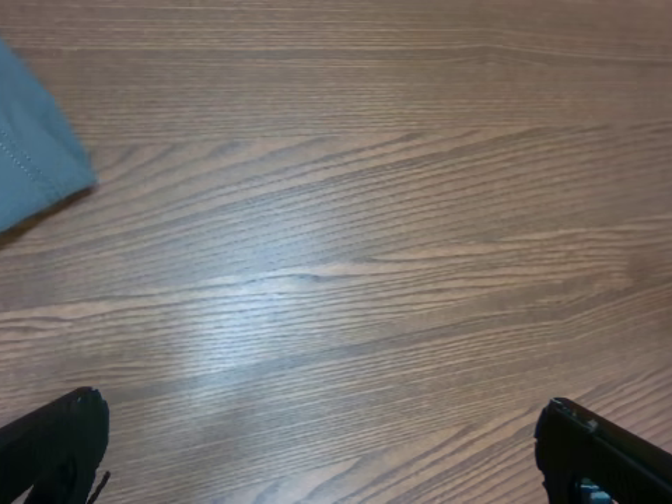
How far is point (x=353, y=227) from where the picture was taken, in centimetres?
41.7 cm

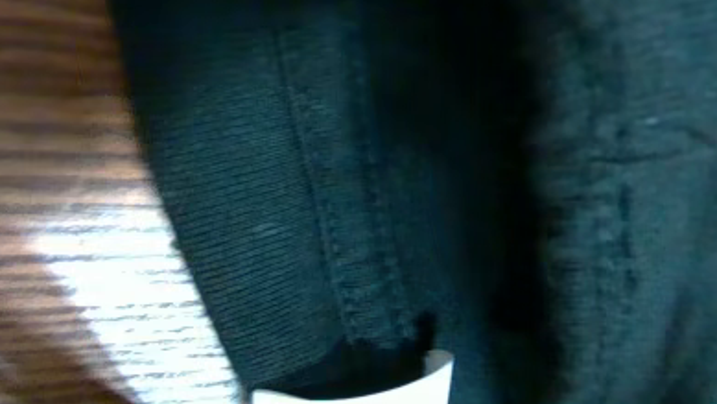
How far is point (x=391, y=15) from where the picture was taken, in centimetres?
8.0 cm

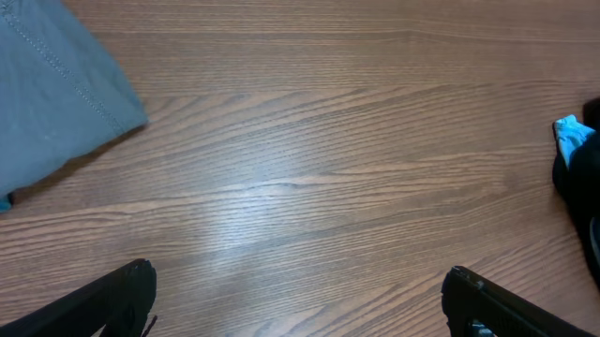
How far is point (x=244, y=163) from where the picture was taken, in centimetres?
38.2 cm

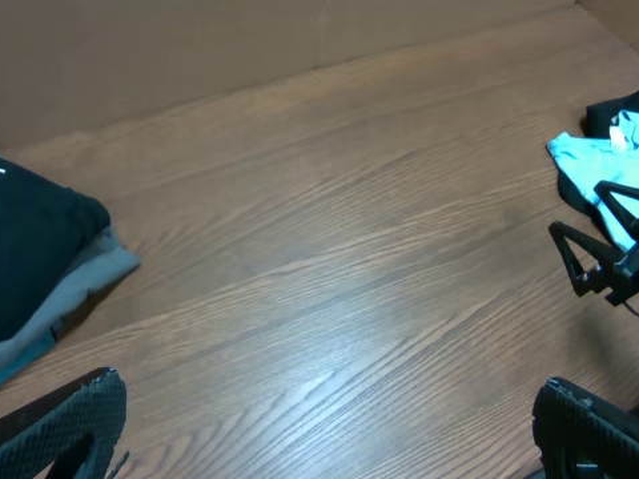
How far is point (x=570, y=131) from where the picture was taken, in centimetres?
78.5 cm

